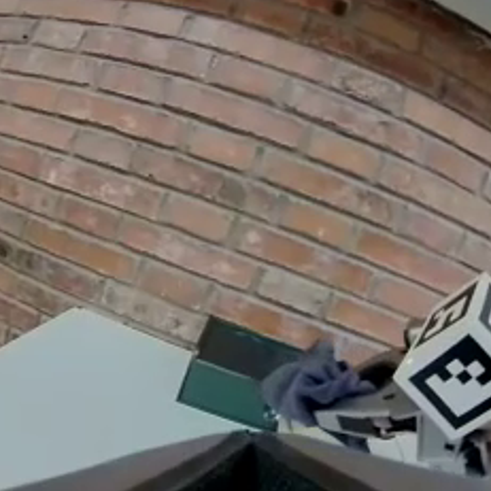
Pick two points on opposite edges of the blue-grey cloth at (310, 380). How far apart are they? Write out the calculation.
True size ≈ 5.1 cm
Endpoints: (298, 360), (328, 407)
Apparent size = √((328 - 298)² + (407 - 360)²) = 56 px
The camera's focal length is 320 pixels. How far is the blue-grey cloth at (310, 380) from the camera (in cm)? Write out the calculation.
Distance from the camera = focal length × true size / apparent size = 320 × 5.1 / 56 = 29.1 cm
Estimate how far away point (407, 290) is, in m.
0.51
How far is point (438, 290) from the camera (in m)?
0.51
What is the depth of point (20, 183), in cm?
50.6
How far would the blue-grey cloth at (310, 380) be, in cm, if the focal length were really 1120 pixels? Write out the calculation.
Distance from the camera = focal length × true size / apparent size = 1120 × 5.1 / 56 = 102.0 cm
